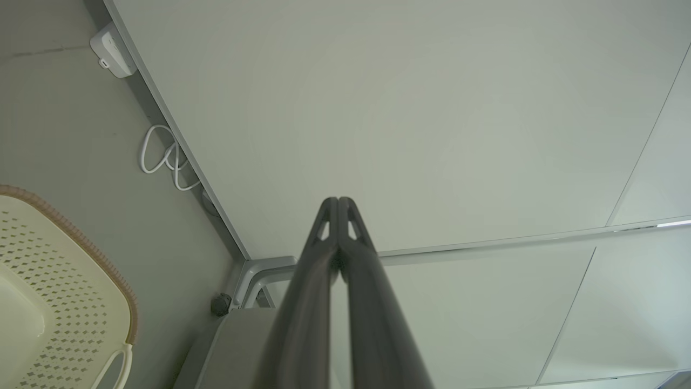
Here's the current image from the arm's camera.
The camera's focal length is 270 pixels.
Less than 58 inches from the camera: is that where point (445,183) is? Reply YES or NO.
YES
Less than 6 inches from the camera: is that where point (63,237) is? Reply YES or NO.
NO
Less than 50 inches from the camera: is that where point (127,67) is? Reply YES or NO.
YES
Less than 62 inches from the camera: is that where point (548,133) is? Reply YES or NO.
YES
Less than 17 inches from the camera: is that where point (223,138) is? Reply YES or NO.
NO
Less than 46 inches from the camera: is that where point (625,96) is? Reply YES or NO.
YES
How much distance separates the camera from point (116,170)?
22.2 inches
